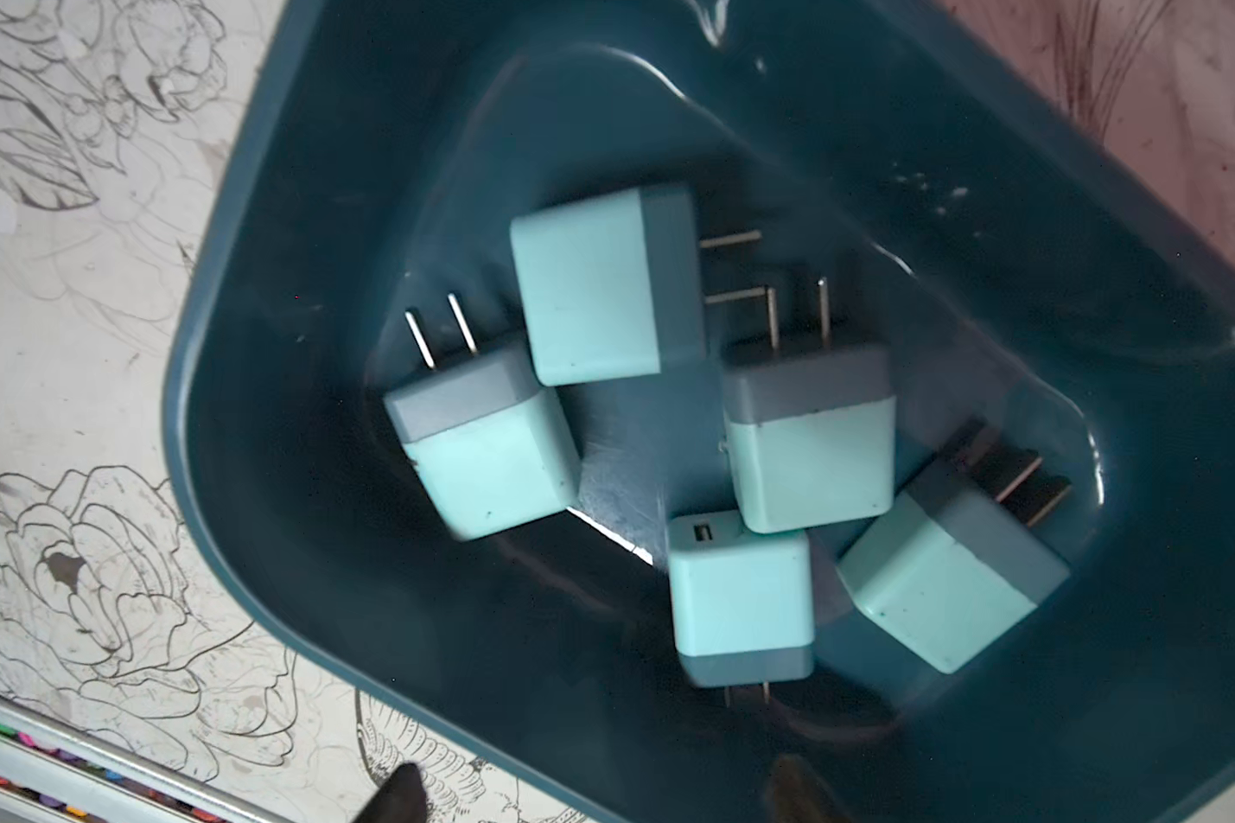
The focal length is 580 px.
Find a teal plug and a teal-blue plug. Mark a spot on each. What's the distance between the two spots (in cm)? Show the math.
Teal plug: pixel (483, 430), depth ≈ 15.7 cm
Teal-blue plug: pixel (944, 571), depth ≈ 16.6 cm
Offset across the image ≈ 13.5 cm
Depth offset = 16.6 − 15.7 = 0.9 cm
Straight-line distance = √(offset across the image² + depth offset²) = √(13.5² + 0.9²) = 13.5 cm
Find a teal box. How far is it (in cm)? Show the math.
Pixel: (609, 251)
Opposite edges: (521, 298), (699, 273)
Apparent size = √((699 − 521)² + (298 − 273)²) = 180 px
True size ≈ 4.4 cm
Distance from the camera = focal length × true size ÷ apparent size = 580 × 4.4 ÷ 180 = 14.2 cm
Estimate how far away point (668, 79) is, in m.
0.148
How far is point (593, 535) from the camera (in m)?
0.197
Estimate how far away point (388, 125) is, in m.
0.131
